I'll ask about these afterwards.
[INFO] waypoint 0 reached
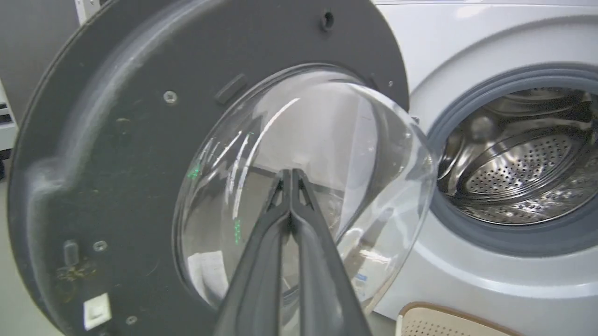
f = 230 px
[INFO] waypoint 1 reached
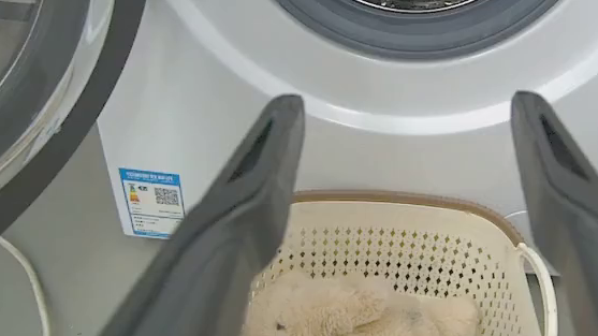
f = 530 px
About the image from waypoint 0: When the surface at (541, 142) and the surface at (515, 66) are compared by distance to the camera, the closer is the surface at (515, 66).
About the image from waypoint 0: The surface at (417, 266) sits 505 mm from the camera.
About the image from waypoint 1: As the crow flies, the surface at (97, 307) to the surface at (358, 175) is 336 mm.
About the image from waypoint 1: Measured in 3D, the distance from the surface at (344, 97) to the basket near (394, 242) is 187 mm.
